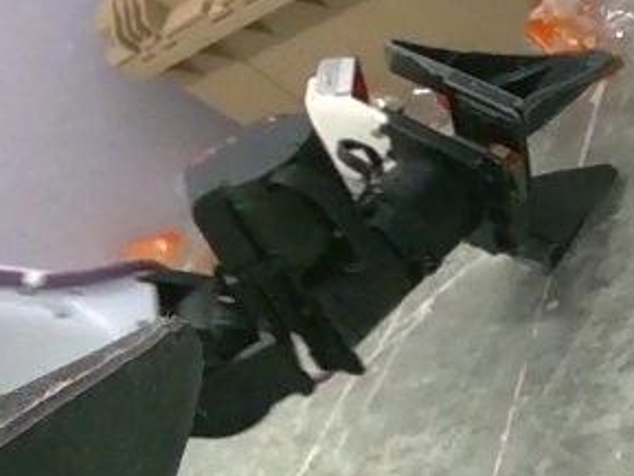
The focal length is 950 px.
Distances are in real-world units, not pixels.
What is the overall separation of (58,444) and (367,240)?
377 millimetres

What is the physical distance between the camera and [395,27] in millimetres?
730

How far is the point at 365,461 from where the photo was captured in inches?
24.91

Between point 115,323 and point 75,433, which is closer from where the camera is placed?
point 75,433

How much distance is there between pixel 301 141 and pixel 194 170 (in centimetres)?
6.2

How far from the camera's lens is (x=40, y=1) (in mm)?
987

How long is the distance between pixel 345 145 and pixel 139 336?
422 mm

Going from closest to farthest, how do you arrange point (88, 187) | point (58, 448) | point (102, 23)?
point (58, 448)
point (102, 23)
point (88, 187)

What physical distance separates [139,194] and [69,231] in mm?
80

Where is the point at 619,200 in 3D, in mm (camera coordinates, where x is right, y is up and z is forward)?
(185, 23, 560)

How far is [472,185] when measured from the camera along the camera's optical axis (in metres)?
0.506

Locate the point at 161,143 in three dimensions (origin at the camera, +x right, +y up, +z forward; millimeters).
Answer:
(-155, 98, 1036)

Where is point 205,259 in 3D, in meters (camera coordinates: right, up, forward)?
(-0.097, -0.020, 0.907)

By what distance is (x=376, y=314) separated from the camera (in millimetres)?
493

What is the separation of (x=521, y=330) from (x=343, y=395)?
0.165 m

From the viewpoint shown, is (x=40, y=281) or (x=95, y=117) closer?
(x=40, y=281)

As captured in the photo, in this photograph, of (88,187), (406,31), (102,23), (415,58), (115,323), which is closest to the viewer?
(115,323)

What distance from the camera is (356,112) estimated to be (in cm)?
54.9

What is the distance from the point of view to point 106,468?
12.4 cm

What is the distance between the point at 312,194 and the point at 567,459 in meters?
0.197

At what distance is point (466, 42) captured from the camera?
0.720m

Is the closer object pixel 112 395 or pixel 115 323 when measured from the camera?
pixel 112 395

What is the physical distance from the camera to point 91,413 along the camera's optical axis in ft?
0.392
